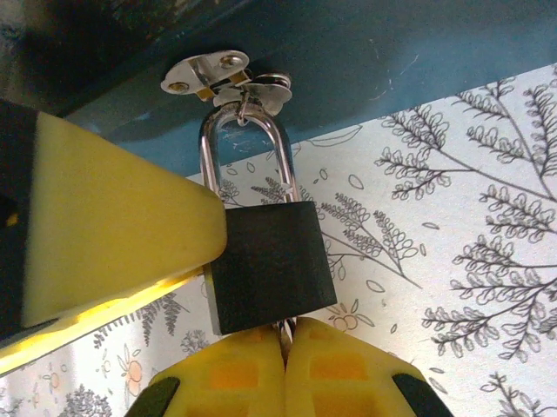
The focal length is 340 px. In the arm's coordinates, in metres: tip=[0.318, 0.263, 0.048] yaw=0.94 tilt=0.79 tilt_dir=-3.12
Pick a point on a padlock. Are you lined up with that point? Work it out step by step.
Padlock: at (270, 265)
Spot straight below the gripper: (334, 319)
Error right in the picture ≈ 0.006 m (measured parallel to the ground, though from here the point appears left of the landing spot)
Error up in the picture ≈ 0.019 m
Picture right, in the arm's axes = (cos(yaw), sin(yaw)) = (cos(0.94), sin(0.94)) = (0.590, 0.808)
Picture up, in the arm's axes = (-sin(yaw), cos(yaw)) = (-0.808, 0.590)
Move = error right × picture right + error up × picture up = 0.006 × (0.590, 0.808) + 0.019 × (-0.808, 0.590) = (-0.012, 0.016) m
New position = tip + move = (0.318, 0.263) + (-0.012, 0.016) = (0.306, 0.279) m
Distance to move = √((-0.012)² + 0.016²) = 0.02000 m
Lined up (within 0.02 m)? 0.02000 ≥ 0.02, so no
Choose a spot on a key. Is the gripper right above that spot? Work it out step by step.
Key: at (284, 327)
Spot straight below the gripper: (334, 319)
Error right in the picture ≈ 0.005 m (measured parallel to the ground, though from here the point appears left of the landing spot)
Error up in the picture ≈ 0.005 m (measured parallel to the ground, though from here the point appears below the landing spot)
Picture right, in the arm's axes = (cos(yaw), sin(yaw)) = (cos(0.94), sin(0.94)) = (0.590, 0.808)
Picture up, in the arm's axes = (-sin(yaw), cos(yaw)) = (-0.808, 0.590)
Move = error right × picture right + error up × picture up = 0.005 × (0.590, 0.808) + 0.005 × (-0.808, 0.590) = (-0.001, 0.007) m
New position = tip + move = (0.318, 0.263) + (-0.001, 0.007) = (0.317, 0.270) m
Distance to move = √((-0.001)² + 0.007²) = 0.007 m
Lined up (within 0.02 m)? 0.007 < 0.02, so yes
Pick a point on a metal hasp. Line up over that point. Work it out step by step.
Metal hasp: at (222, 74)
Spot straight below the gripper: (334, 319)
Error right in the picture ≈ 0.002 m
Error up in the picture ≈ 0.063 m
Picture right, in the arm's axes = (cos(yaw), sin(yaw)) = (cos(0.94), sin(0.94)) = (0.590, 0.808)
Picture up, in the arm's axes = (-sin(yaw), cos(yaw)) = (-0.808, 0.590)
Move = error right × picture right + error up × picture up = 0.002 × (0.590, 0.808) + 0.063 × (-0.808, 0.590) = (-0.050, 0.039) m
New position = tip + move = (0.318, 0.263) + (-0.050, 0.039) = (0.268, 0.302) m
Distance to move = √((-0.050)² + 0.039²) = 0.063 m
Lined up before moving (within 0.02 m)? 0.063 ≥ 0.02, so no
